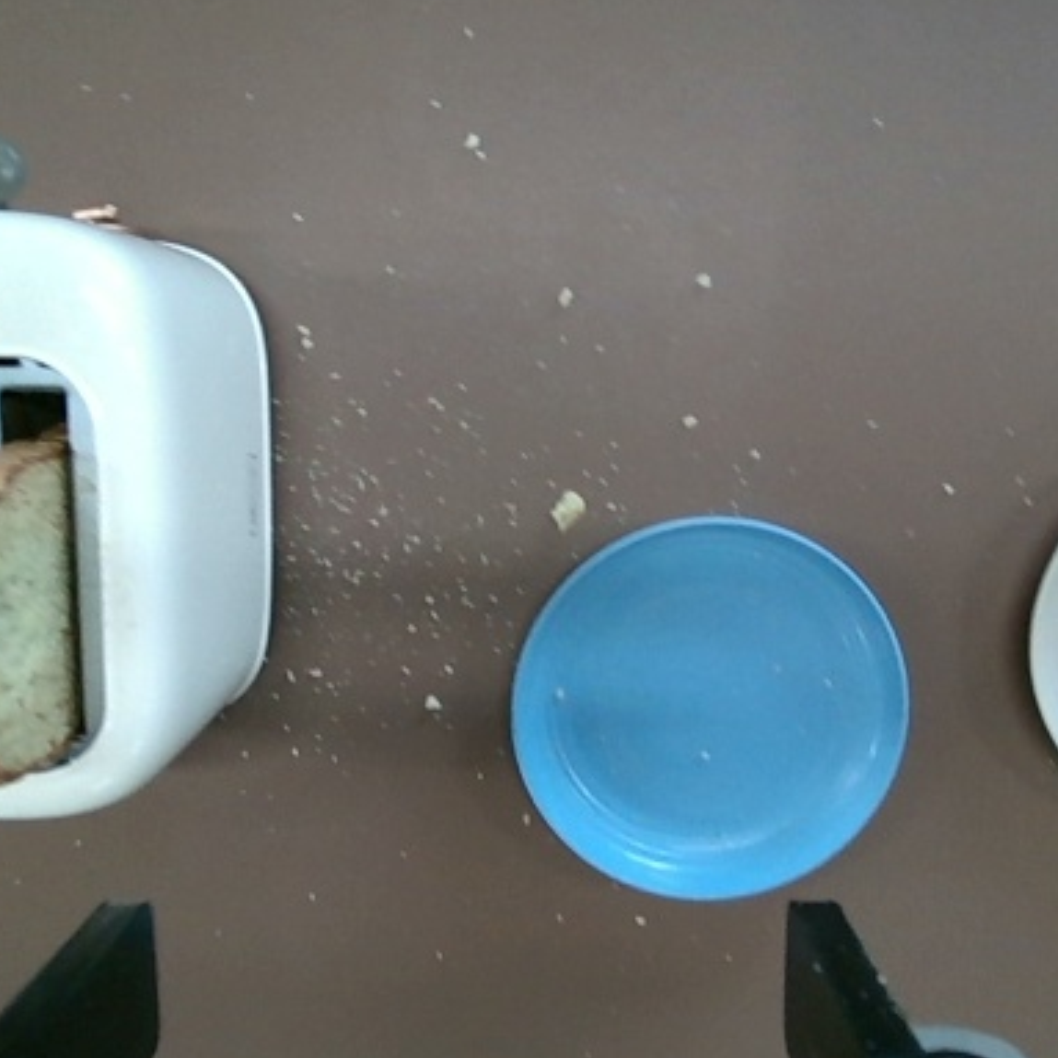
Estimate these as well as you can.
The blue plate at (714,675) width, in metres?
Probably around 0.198 m.

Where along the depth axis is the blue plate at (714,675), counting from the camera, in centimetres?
Looks like 54.7 cm.

